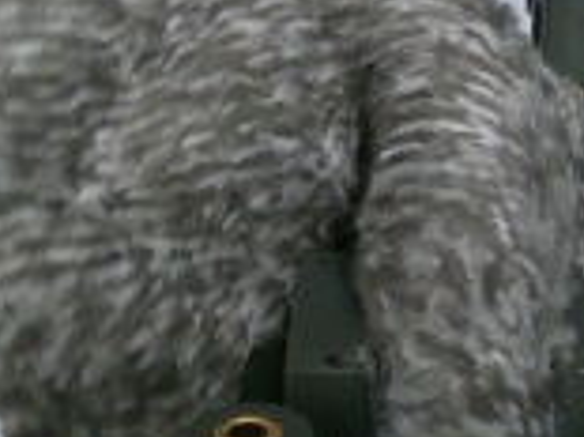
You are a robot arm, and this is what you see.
Prompt: The point at (344, 348) — depth (inches)? No need to be exact.
Response: 3

Prompt: Can you estimate how far the point at (197, 73) is from the point at (570, 325) (inches)? No need to be exact.
Response: 2

Prompt: For this image, is the camera closer to the point at (359, 423) or not, when compared with the point at (43, 84)? (yes/no)
Response: Yes

Prompt: Give me the depth of the point at (570, 325). [inches] No need to be exact.
Response: 3

Prompt: what's the real distance the point at (329, 24) to the point at (50, 359)
[inches] No need to be exact.
Response: 2

Prompt: Distance of the point at (197, 73) from the lens (inches)? No need to be exact.
Response: 4

Prompt: What is the distance between the camera and the point at (329, 24) (inches)? No need to be exact.
Response: 4

Prompt: Any idea how far the point at (43, 84) is from the point at (359, 423) (inches)? No need to be exact.
Response: 2

